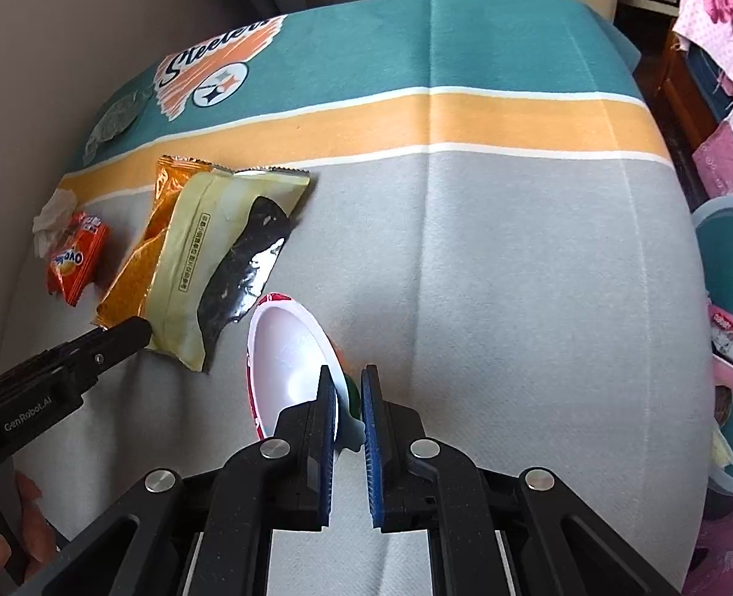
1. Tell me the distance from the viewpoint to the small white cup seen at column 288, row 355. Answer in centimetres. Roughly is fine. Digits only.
14
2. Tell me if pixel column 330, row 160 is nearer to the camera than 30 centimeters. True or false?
true
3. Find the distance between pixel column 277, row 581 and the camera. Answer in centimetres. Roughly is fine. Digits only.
14
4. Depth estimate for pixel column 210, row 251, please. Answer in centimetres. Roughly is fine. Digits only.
19
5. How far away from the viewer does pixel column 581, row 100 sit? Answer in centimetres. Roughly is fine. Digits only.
19
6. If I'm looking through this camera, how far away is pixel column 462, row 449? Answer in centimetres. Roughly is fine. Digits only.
15
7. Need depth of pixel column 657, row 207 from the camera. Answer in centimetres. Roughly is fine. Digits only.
15
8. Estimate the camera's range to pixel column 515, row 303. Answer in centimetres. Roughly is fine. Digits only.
16
